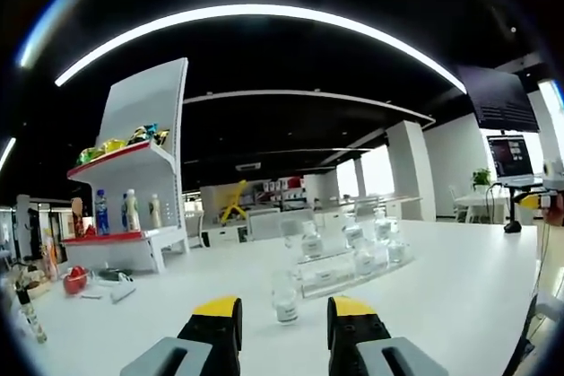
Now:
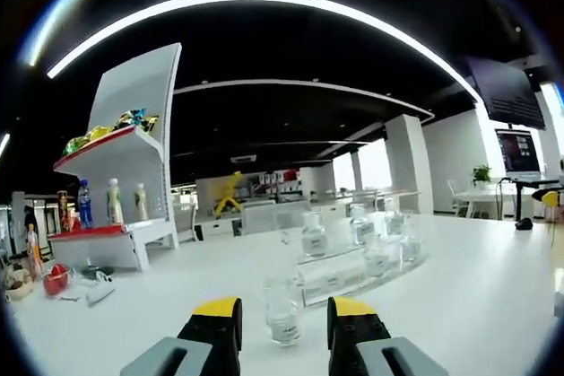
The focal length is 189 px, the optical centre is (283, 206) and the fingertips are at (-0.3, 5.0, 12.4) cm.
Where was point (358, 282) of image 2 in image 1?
[348, 279]
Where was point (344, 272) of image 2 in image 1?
[336, 271]
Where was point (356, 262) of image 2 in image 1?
[347, 263]
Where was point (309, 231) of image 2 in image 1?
[308, 237]
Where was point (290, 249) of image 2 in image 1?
[291, 252]
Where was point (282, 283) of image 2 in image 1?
[286, 275]
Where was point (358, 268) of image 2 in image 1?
[348, 269]
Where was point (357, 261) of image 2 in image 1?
[348, 262]
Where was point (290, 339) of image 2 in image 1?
[291, 319]
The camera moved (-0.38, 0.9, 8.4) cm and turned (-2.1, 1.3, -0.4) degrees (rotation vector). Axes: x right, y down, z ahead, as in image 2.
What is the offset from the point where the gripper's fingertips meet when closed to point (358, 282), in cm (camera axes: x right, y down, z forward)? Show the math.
In image 1: (348, 279)
Lens distortion: too large to triangulate
Depth by eye ~ 31.4 cm
Right of the camera ~ 13.9 cm
Down from the camera ~ 14.2 cm
From the fingertips = (right, down, depth) - fingertips = (13.9, 14.2, 31.4) - (-0.3, 5.0, 12.4) = (14.2, 9.2, 19.0) cm
Would closing now pinch that exact spot? no
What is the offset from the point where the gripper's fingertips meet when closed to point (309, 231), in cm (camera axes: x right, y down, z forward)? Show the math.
In image 1: (308, 237)
Lens distortion: small
Without the rotation = (308, 237) rotated by (2.1, -1.3, 0.4) degrees = (303, 230)
Parallax in x = 303 - 309 = -6 px, too small to triangulate
Depth by eye ~ 35.6 cm
Right of the camera ~ 4.9 cm
Down from the camera ~ 4.9 cm
From the fingertips = (right, down, depth) - fingertips = (4.9, 4.9, 35.6) - (-0.3, 5.0, 12.4) = (5.2, -0.1, 23.2) cm
Would closing now pinch that exact spot? no
